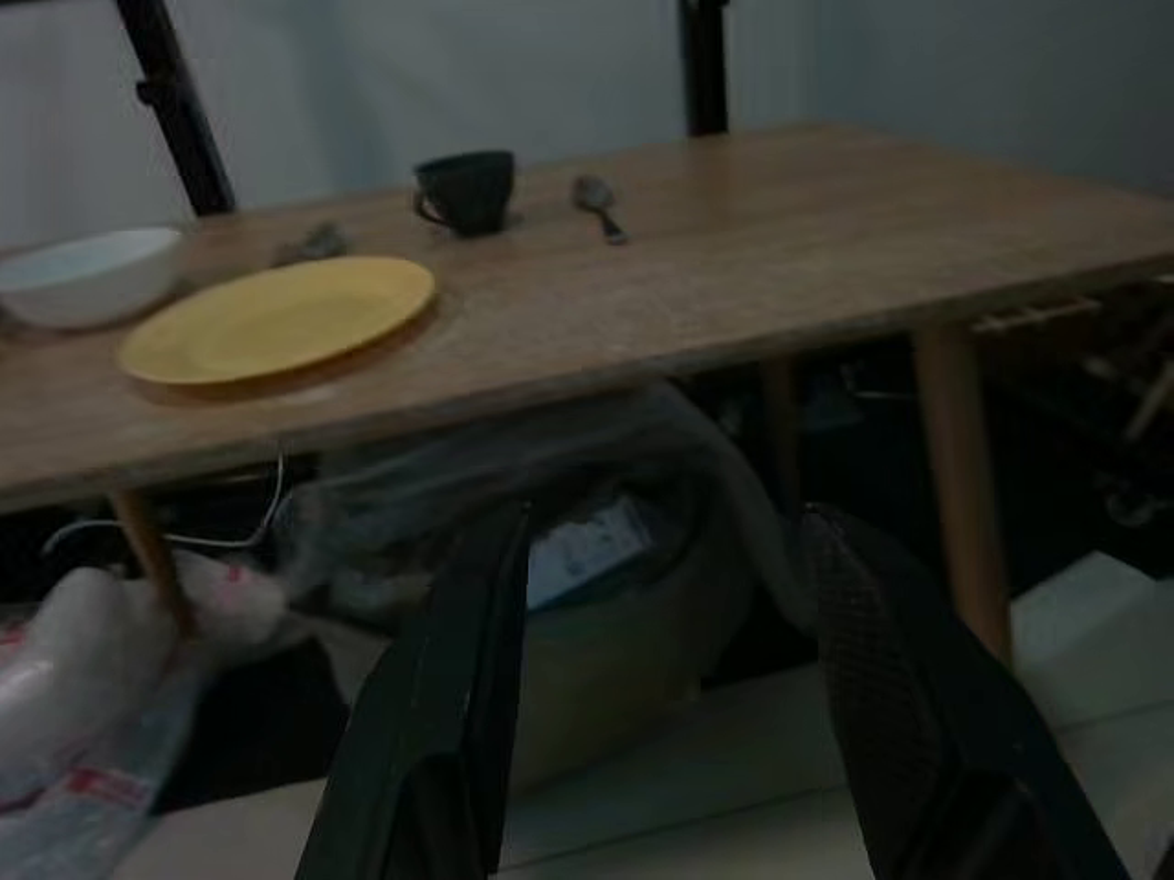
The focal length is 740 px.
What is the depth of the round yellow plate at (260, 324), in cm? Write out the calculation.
Physical size ≈ 21.7 cm
Opposite edges: (120, 360), (433, 281)
Size in pixels = √((433 - 120)² + (360 - 281)²) = 323 px
Distance from the camera = focal length · physical size / size in pixels = 740 · 21.7 / 323 = 49.7 cm
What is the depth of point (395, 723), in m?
0.068
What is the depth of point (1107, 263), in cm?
47.5
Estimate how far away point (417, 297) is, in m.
0.504
